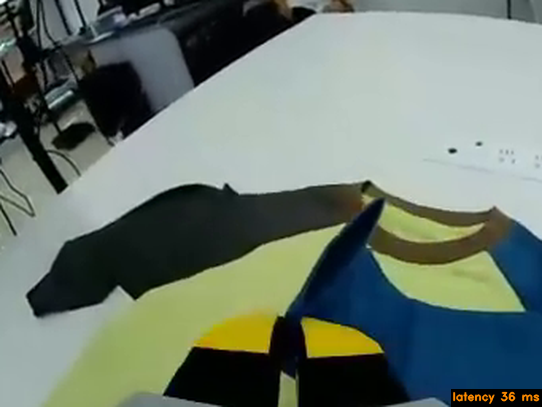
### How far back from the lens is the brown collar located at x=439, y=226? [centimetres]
23.9 centimeters.

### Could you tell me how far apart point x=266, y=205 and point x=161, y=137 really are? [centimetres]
26.1 centimeters.

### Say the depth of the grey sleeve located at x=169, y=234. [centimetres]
31.3 centimeters.

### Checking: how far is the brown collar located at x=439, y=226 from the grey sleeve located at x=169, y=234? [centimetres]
24.0 centimeters.

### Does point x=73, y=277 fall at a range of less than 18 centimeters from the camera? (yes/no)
No.

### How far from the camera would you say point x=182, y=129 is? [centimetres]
48.8 centimeters.

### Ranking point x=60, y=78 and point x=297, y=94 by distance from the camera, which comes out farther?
Point x=60, y=78.

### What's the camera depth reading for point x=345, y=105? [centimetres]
42.3 centimeters.

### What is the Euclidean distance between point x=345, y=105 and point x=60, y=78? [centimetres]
471.7 centimeters.

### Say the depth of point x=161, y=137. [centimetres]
48.9 centimeters.

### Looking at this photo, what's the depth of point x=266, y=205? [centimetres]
31.3 centimeters.

